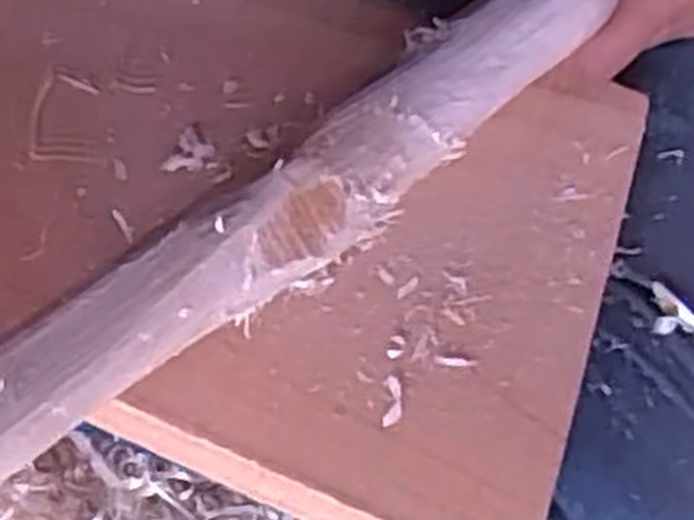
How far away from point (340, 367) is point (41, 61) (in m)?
0.157

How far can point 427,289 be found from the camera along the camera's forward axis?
0.378 metres

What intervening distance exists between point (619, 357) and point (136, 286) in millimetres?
202

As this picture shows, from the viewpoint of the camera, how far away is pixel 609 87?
0.436 meters

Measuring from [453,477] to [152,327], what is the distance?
0.116 meters

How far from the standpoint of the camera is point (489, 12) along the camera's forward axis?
0.398 m

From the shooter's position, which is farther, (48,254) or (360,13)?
(360,13)

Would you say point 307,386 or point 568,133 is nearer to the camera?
point 307,386

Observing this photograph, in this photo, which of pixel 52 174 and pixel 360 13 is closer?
pixel 52 174

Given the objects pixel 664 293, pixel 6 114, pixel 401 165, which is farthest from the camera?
pixel 664 293

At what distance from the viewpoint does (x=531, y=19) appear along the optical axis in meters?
0.394

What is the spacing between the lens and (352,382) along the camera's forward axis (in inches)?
14.03

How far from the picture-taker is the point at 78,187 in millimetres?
369

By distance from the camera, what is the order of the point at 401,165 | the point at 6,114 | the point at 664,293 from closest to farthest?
the point at 401,165 → the point at 6,114 → the point at 664,293

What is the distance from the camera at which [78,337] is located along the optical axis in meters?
0.274

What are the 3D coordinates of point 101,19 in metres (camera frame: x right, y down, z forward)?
(-0.093, -0.092, 0.405)

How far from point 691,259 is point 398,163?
158 mm

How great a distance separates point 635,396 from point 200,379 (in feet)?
0.528

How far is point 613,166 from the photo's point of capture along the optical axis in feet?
1.384

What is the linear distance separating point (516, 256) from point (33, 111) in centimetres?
17.8

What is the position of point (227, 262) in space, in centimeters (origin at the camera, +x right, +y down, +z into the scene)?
(-3.2, 0.1, 29.4)

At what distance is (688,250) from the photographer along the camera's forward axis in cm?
44.2

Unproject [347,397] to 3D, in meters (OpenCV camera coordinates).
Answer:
(0.000, 0.044, 0.353)
